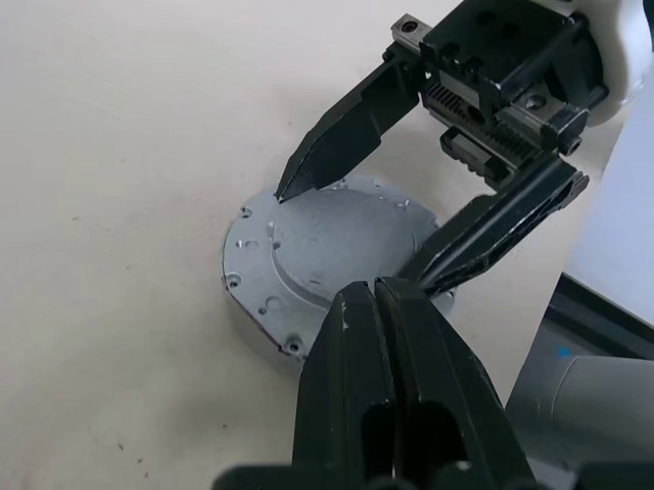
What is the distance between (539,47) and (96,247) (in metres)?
0.180

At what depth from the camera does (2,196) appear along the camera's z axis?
0.177 meters

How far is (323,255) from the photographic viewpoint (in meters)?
0.150

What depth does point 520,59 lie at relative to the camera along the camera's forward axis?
121mm

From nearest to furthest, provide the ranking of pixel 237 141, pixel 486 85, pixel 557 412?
pixel 486 85 < pixel 237 141 < pixel 557 412

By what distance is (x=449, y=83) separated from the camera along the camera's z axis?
0.477 ft

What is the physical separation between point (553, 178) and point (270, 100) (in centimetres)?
17.3

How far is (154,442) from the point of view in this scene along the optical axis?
0.445ft

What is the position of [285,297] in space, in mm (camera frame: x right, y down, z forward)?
(-15, 18, 141)

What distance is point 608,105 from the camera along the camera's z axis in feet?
0.469

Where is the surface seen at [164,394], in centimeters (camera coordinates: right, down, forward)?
(-5.9, 5.3, 14.4)

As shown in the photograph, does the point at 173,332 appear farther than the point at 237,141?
No

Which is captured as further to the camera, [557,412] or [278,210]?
[557,412]

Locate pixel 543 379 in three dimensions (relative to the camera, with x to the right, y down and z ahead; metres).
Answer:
(0.196, 0.121, 0.367)

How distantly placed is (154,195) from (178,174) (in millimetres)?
17

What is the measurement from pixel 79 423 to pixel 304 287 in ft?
0.291

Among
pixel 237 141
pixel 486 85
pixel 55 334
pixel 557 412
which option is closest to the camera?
pixel 486 85

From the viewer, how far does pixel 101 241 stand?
0.567ft

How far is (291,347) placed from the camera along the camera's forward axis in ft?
0.441

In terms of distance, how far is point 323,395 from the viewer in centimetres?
6.3

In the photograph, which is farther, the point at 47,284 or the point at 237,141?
the point at 237,141

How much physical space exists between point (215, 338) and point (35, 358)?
0.063 metres
